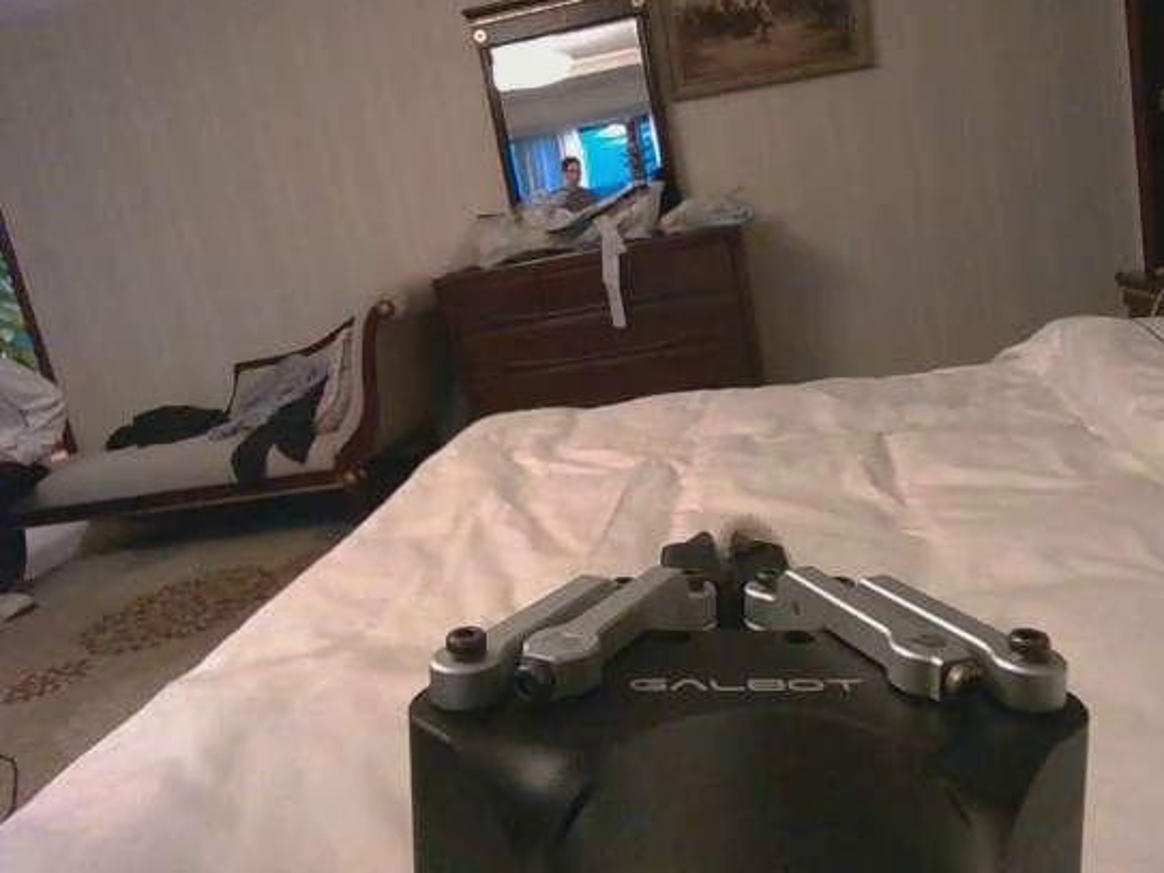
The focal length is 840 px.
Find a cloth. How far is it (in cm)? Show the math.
Location: (31, 402)
Endpoints: (33, 372), (33, 462)
Span in the image = 462 − 372 = 90 px
Physical span ≈ 34.5 cm
Distance from the camera = focal length × physical span / span in the image = 840 × 34.5 / 90 = 322.0 cm
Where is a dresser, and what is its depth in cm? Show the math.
Location: (536, 342)
Endpoints: (450, 345), (748, 304)
Span in the image = √((748 − 450)² + (345 − 304)²) = 301 px
Physical span ≈ 114.8 cm
Distance from the camera = focal length × physical span / span in the image = 840 × 114.8 / 301 = 320.4 cm
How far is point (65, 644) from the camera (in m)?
2.610
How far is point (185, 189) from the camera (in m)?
3.737
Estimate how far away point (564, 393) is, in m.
3.220
